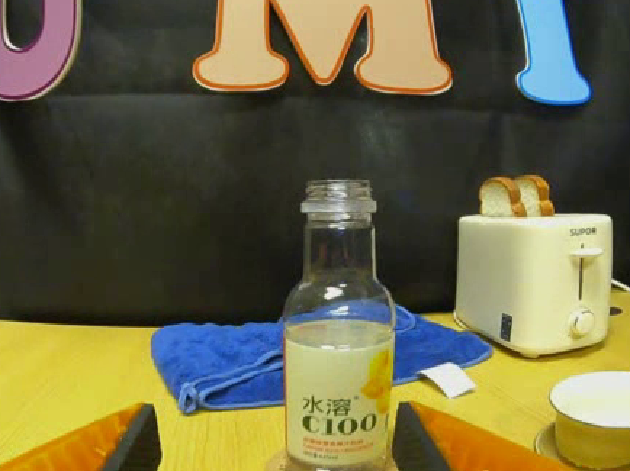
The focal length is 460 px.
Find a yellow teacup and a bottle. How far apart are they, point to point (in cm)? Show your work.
Yellow teacup: at (611, 406), depth: about 18.7 cm
Bottle: at (341, 312), depth: about 20.2 cm
Gap across the image: about 17.3 cm
Depth gap = 20.2 - 18.7 = 1.5 cm
Straight-line distance = sqrt(gap across the image^2 + depth gap^2) = sqrt(17.3^2 + 1.5^2) = 17.4 cm
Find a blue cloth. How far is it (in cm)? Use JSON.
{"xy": [218, 358], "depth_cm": 39.5}
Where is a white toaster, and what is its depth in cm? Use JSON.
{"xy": [534, 257], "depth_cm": 39.1}
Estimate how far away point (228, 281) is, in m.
0.55
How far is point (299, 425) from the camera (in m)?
0.21
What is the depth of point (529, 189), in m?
0.47
